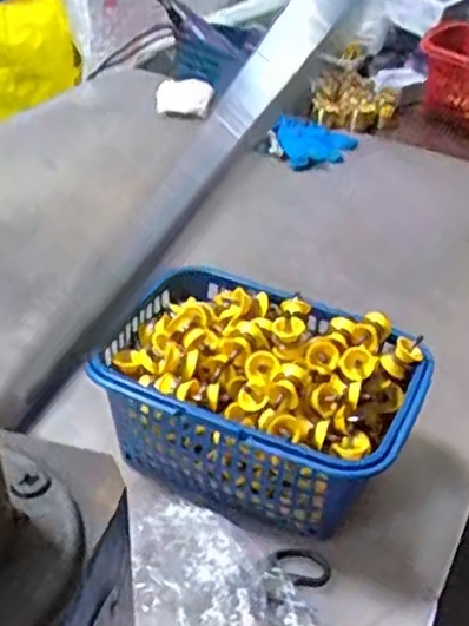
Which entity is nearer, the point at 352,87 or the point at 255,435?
the point at 255,435

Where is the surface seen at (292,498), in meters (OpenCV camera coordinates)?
(0.043, 0.135, 0.553)

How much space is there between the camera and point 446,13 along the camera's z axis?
54.63 inches

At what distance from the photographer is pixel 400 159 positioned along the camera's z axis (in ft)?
3.723

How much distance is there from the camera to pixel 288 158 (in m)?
1.117

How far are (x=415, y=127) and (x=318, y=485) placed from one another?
2.740 ft

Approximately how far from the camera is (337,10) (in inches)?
52.84

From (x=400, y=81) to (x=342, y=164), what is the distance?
280 mm

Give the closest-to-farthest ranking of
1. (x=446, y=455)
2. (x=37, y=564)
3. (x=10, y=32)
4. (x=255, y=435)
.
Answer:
1. (x=37, y=564)
2. (x=255, y=435)
3. (x=446, y=455)
4. (x=10, y=32)

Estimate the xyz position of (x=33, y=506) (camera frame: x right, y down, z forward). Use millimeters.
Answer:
(-40, 39, 153)

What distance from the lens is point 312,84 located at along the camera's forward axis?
1265mm

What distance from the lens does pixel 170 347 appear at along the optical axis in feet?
1.896

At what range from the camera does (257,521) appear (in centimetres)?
59.7

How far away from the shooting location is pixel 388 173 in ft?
3.641

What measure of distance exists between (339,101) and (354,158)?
0.157 m

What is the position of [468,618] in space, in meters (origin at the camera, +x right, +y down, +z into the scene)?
(0.388, 0.504, 1.221)

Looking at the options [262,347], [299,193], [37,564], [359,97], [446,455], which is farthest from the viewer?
[359,97]

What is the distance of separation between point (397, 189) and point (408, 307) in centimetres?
23.0

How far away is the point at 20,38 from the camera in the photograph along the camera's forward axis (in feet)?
5.077

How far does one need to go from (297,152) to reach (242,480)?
66.4 cm

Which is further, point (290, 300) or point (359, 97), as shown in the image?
point (359, 97)

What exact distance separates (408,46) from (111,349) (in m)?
1.072

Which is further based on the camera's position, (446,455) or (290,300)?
(446,455)
